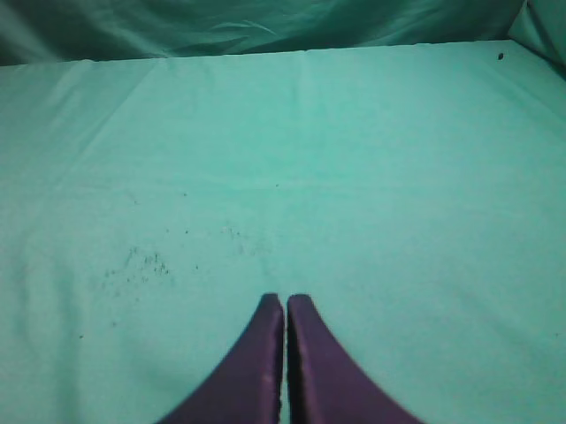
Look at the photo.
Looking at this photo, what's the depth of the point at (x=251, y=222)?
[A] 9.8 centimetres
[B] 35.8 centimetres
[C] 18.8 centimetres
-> B
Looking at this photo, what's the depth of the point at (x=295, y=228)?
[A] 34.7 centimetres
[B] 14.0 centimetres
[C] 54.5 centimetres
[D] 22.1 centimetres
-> A
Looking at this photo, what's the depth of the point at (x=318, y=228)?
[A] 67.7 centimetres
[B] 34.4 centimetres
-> B
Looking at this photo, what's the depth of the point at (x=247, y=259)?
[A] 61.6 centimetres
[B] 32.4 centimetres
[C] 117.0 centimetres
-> B
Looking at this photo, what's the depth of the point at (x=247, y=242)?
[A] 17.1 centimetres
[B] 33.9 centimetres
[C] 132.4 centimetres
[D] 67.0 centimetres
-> B
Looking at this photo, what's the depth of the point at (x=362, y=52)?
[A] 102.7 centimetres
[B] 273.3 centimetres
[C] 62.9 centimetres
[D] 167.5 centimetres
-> C
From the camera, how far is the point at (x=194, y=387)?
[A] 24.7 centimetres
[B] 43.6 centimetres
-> A
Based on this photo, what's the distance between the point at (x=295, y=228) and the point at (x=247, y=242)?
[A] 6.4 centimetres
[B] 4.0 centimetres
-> B
